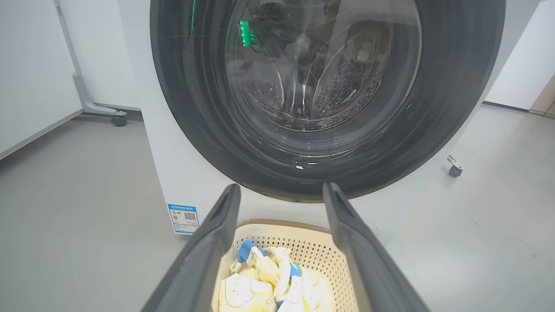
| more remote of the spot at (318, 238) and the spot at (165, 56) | the spot at (318, 238) |
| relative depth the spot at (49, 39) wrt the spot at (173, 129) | 36.9 centimetres |
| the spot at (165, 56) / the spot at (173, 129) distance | 12.5 centimetres |
